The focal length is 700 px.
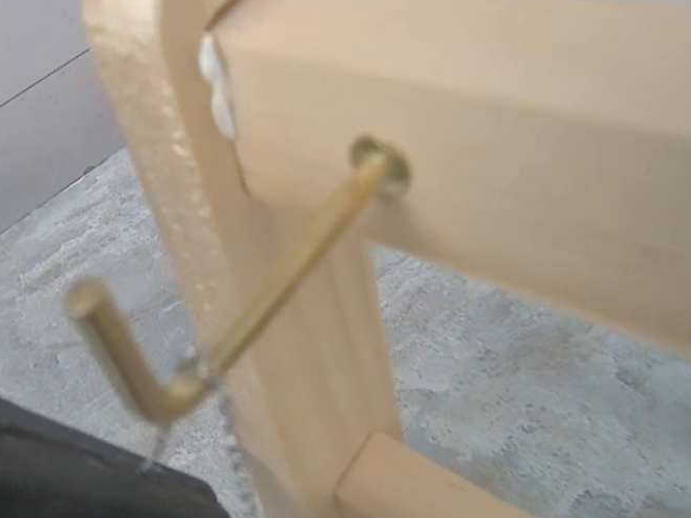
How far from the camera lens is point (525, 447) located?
0.348 m

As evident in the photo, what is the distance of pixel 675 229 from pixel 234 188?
1.73 inches

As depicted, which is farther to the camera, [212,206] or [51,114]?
[51,114]

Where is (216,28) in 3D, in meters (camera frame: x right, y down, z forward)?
(-0.014, -0.022, 0.071)

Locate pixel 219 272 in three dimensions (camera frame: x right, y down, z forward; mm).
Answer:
(-17, 2, 88)

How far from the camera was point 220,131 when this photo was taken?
0.077m

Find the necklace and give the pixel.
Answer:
(241, 484)

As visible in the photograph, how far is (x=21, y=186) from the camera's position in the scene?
0.571 meters

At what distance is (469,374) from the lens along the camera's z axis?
0.376 metres

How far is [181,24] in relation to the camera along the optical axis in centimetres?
6.8

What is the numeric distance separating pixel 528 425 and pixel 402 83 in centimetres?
31.4

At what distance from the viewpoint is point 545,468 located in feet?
1.117

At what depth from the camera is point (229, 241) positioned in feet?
0.275

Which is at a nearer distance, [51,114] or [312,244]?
[312,244]

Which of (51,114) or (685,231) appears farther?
(51,114)

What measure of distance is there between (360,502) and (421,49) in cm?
9.4

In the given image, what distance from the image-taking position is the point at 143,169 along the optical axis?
0.083 meters
